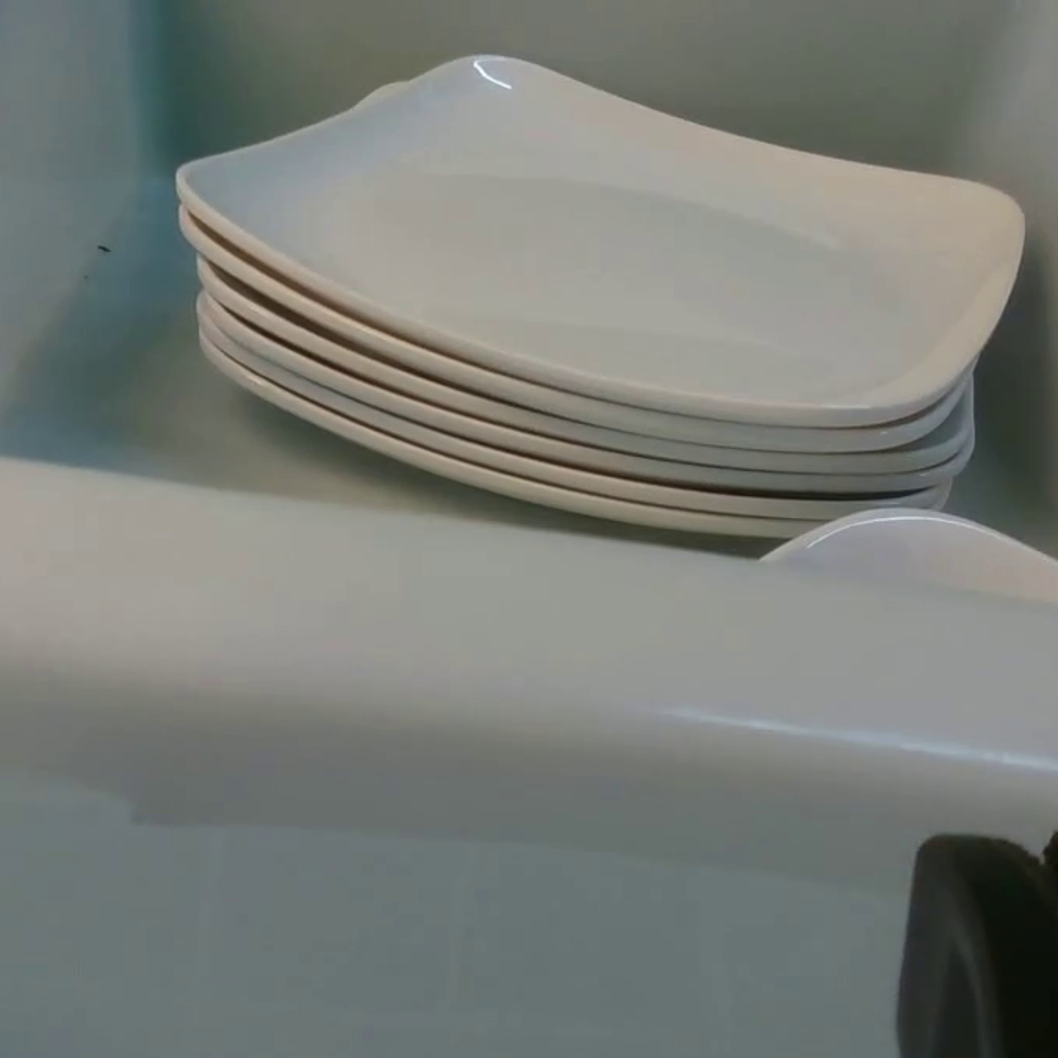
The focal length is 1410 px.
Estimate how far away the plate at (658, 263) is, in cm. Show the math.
True size ≈ 24.3 cm
Edge pixels: (249, 147), (982, 343)
Size in the image = √((982 − 249)² + (343 − 147)²) = 759 px
Depth = focal length × true size / size in the image = 1410 × 24.3 / 759 = 45.1 cm
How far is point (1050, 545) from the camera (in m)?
0.460
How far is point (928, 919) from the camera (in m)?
0.113
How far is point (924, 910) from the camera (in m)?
0.114
